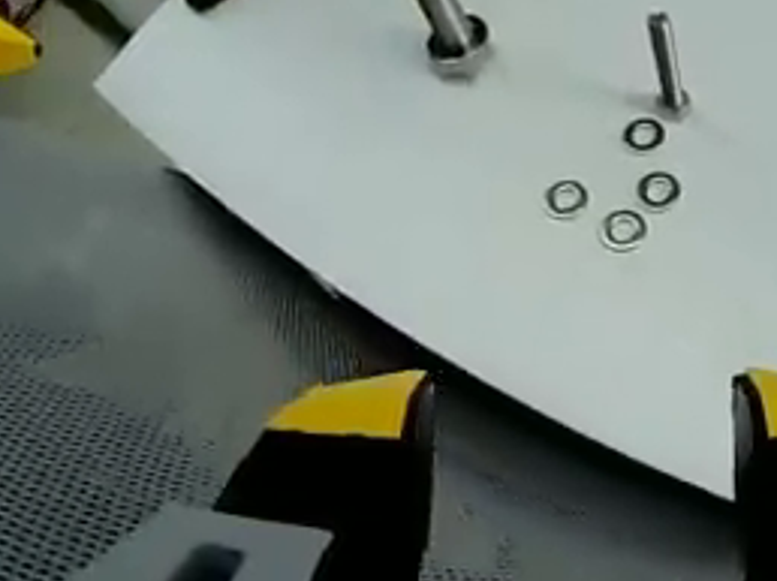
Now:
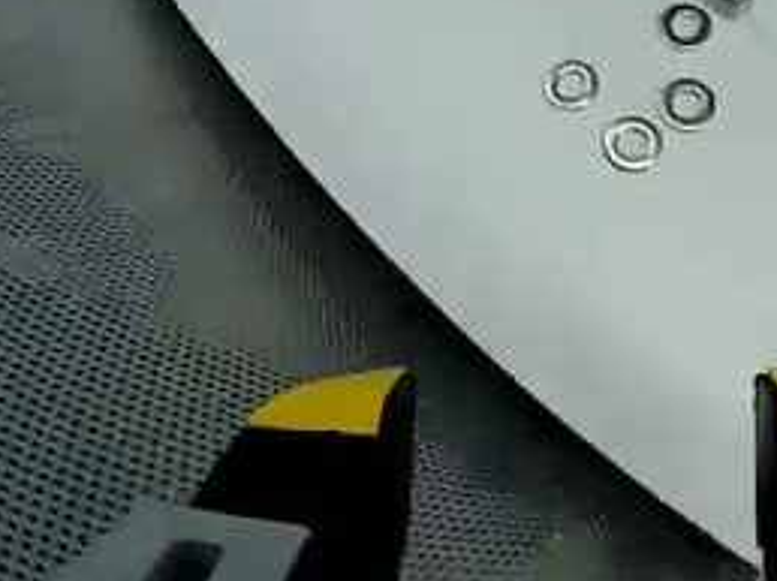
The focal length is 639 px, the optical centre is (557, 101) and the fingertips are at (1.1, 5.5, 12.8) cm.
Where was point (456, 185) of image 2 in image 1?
[488, 292]
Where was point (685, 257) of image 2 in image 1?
[682, 304]
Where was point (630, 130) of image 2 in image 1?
[620, 221]
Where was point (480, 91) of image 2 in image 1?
[493, 220]
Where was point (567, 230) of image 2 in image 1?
[585, 306]
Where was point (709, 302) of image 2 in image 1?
[710, 334]
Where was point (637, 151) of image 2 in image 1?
[627, 236]
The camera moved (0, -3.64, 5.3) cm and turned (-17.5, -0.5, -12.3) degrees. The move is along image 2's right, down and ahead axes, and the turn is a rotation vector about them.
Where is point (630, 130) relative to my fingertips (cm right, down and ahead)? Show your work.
Match in image 1: (620, 221)
Lens distortion: small
Without the rotation = (620, 221) rotated by (17.5, 0.5, 12.3) degrees = (619, 37)
Disparity in y = 37 - 130 = -93 px
Pixels from centre = 37 - 101 = -64 px
Depth = (focal length · move down - pixels from centre · move ahead) / disparity = (639 · (-3.64) - (-64) · 5.3) / (-93) = (-2325.96 - (-339.2)) / (-93) = -1986.76 / (-93) = 21.4 cm
Right of the camera = (x - centre x) · depth / focal length = (630 - 557) · 21.4 / 639 = 2.4 cm
Down from the camera = (y - centre y) · depth / focal length = (130 - 101) · 21.4 / 639 = 1.0 cm
From the fingertips = (right, down, depth) - fingertips = (2.4, 1.0, 21.4) - (1.1, 5.5, 12.8) = (1.3, -4.5, 8.6) cm
Between the fingers? no
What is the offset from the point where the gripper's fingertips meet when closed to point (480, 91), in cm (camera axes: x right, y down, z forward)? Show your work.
Match in image 1: (493, 220)
Lens distortion: small
Without the rotation = (493, 220) rotated by (17.5, 0.5, 12.3) degrees = (496, 9)
Disparity in y = 9 - 91 = -82 px
Pixels from centre = 9 - 101 = -92 px
Depth = (focal length · move down - pixels from centre · move ahead) / disparity = (639 · (-3.64) - (-92) · 5.3) / (-82) = (-2325.96 - (-487.6)) / (-82) = -1838.36 / (-82) = 22.4 cm
Right of the camera = (x - centre x) · depth / focal length = (480 - 557) · 22.4 / 639 = -2.7 cm
Down from the camera = (y - centre y) · depth / focal length = (91 - 101) · 22.4 / 639 = -0.4 cm
From the fingertips = (right, down, depth) - fingertips = (-2.7, -0.4, 22.4) - (1.1, 5.5, 12.8) = (-3.8, -5.9, 9.6) cm
Between the fingers? no
